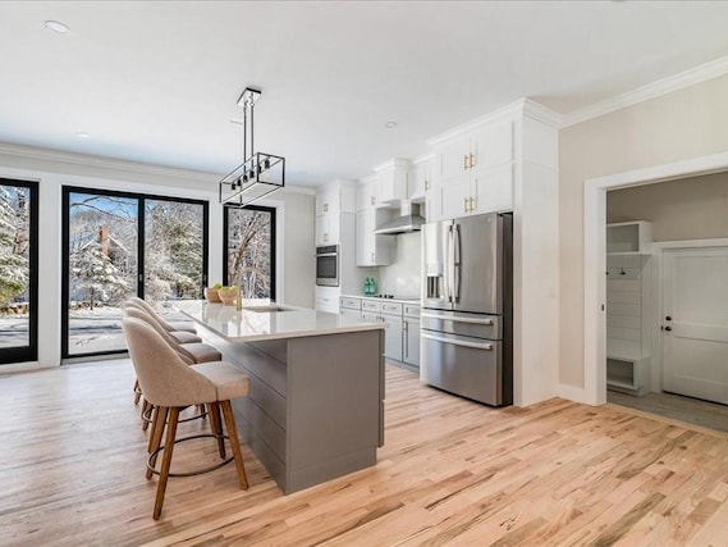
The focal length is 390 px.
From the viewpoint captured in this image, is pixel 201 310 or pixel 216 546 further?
pixel 201 310

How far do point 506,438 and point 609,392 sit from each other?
79.4 inches

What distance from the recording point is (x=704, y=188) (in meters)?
3.93

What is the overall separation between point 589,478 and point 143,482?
2.55m

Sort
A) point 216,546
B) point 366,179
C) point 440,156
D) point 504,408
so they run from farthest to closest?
point 366,179, point 440,156, point 504,408, point 216,546

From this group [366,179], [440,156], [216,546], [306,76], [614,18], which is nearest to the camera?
[216,546]

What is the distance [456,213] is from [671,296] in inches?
97.3

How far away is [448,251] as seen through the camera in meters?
3.79

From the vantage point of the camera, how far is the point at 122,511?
190 centimetres

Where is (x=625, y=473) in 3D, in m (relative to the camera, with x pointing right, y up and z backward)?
(1.55, -1.18, -2.34)

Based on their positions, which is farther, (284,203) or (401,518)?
(284,203)

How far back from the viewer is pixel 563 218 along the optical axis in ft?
12.3

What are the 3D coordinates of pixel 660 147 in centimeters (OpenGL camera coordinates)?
(233, 99, -311)

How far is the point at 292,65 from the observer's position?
2772 mm

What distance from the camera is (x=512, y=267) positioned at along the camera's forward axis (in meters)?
3.54

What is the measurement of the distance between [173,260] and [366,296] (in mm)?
2817

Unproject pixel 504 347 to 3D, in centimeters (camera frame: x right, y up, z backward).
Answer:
(126, -66, -352)

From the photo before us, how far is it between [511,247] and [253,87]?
256 centimetres

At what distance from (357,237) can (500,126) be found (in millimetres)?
2962

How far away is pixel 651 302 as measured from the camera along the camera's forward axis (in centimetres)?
429

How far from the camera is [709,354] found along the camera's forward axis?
390 centimetres

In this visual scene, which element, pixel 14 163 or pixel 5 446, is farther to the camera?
pixel 14 163

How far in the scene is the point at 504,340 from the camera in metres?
3.51
